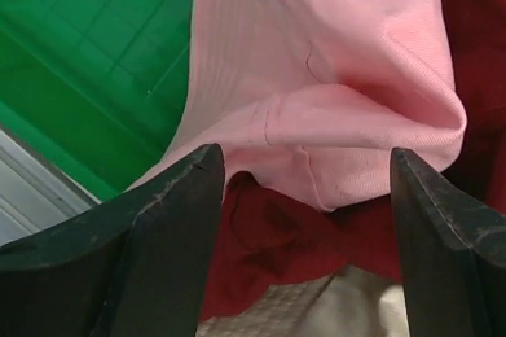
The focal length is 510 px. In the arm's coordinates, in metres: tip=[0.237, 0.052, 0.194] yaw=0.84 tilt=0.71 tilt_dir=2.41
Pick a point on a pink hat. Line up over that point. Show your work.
Pink hat: pixel (322, 71)
Where the gripper would land: (307, 142)
Error right in the picture ≈ 0.005 m
Error up in the picture ≈ 0.019 m
Picture right, in the arm's axes = (cos(yaw), sin(yaw)) = (cos(0.84), sin(0.84)) = (0.667, 0.745)
Picture up, in the arm's axes = (-sin(yaw), cos(yaw)) = (-0.745, 0.667)
Move = error right · picture right + error up · picture up = 0.005 · (0.667, 0.745) + 0.019 · (-0.745, 0.667) = (-0.011, 0.016) m
New position = tip + move = (0.237, 0.052) + (-0.011, 0.016) = (0.226, 0.068) m
Length of the move = √((-0.011)² + 0.016²) = 0.019 m
Lined up before the move (within 0.02 m)? 0.019 < 0.02, so yes
